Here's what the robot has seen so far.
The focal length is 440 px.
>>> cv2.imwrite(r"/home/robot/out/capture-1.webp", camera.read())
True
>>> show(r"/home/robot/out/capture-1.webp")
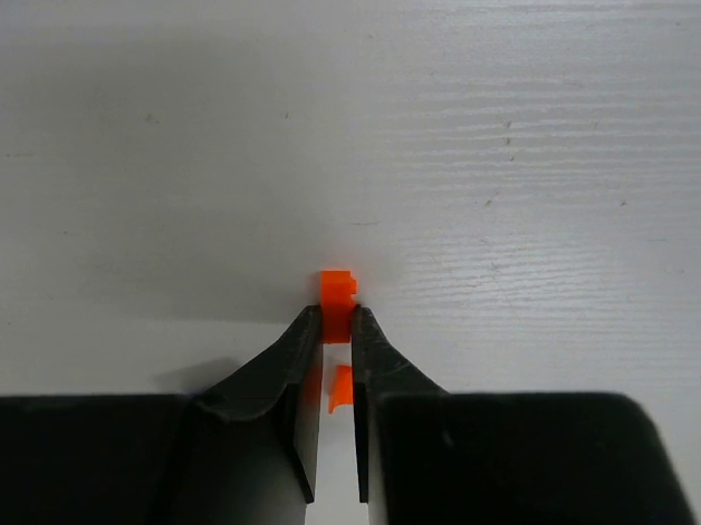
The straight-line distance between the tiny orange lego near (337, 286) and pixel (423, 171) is 4.5cm.
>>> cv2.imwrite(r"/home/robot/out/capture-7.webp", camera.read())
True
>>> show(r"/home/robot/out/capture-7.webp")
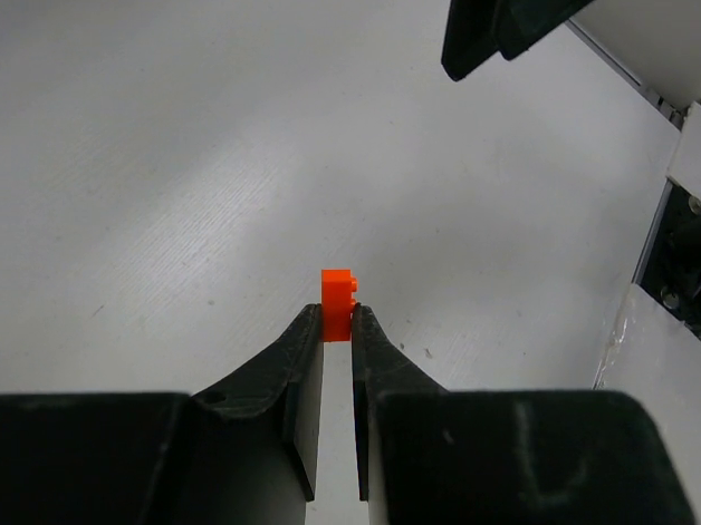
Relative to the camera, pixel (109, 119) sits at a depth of 37.9cm.
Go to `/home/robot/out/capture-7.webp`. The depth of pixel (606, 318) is 50.4cm.
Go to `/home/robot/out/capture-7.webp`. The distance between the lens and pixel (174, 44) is 42.2cm.
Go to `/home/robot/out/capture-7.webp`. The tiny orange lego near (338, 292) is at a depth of 14.3cm.
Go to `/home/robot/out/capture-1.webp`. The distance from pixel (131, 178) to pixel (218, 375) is 7.5cm.
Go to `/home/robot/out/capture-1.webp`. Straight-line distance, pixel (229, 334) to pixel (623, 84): 14.3cm.
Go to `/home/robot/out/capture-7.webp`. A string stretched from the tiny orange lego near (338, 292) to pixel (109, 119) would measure 34.0cm.
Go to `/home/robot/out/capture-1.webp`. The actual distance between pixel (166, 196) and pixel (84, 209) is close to 2.6cm.
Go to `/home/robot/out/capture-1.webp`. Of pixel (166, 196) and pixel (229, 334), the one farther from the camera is pixel (229, 334).
